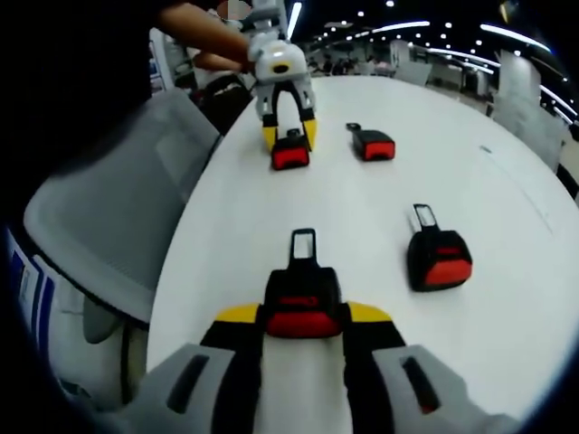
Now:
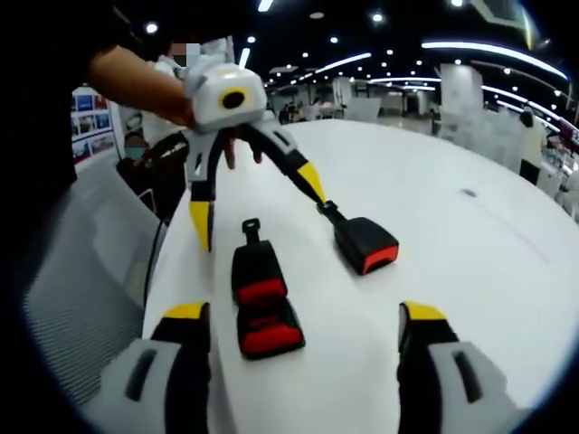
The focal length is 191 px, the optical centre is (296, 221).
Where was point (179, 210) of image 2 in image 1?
[234, 127]
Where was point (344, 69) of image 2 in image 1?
[402, 33]
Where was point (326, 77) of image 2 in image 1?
[383, 38]
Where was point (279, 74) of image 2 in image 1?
[333, 29]
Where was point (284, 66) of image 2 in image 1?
[339, 22]
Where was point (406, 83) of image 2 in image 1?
[466, 60]
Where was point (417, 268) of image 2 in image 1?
[411, 168]
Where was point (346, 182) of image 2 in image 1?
[375, 116]
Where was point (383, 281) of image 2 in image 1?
[380, 168]
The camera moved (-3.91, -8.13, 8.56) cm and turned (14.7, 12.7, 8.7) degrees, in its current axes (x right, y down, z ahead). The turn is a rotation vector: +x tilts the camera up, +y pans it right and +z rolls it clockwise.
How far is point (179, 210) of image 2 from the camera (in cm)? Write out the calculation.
Match in image 1: (234, 127)
Lens distortion: too large to triangulate
Depth by eye ≈ 38.1 cm
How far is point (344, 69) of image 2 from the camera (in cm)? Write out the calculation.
Match in image 1: (402, 33)
Lens distortion: too large to triangulate
Depth by eye ≈ 450.8 cm
